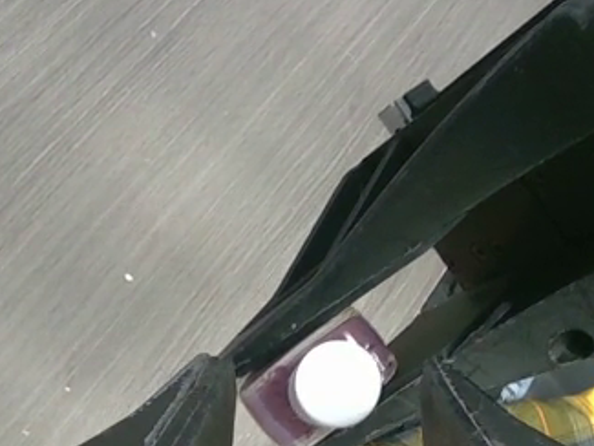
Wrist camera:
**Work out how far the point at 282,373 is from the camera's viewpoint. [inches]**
Depth: 6.3 inches.

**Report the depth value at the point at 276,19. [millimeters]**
Maybe 569 millimeters.

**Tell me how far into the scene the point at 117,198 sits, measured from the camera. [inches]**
The camera is 19.2 inches from the point at 117,198.

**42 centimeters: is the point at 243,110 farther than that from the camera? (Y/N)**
Y.

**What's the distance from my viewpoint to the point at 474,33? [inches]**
Somewhere near 26.0 inches.

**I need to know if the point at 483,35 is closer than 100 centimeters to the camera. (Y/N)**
Y.

